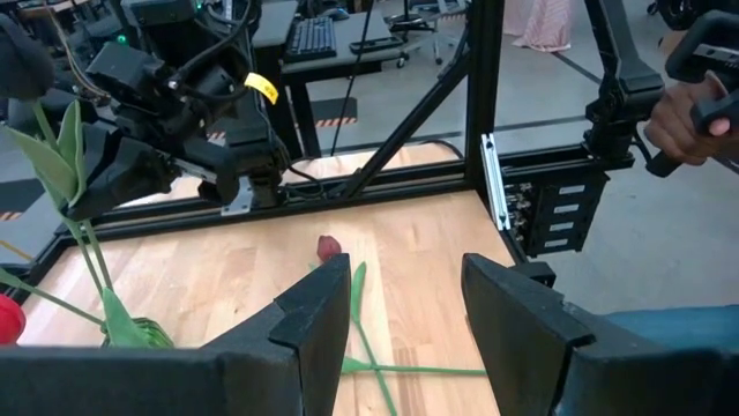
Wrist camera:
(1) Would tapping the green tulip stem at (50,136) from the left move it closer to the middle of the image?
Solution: yes
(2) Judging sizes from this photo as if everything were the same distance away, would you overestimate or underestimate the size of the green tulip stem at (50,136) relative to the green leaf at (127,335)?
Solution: underestimate
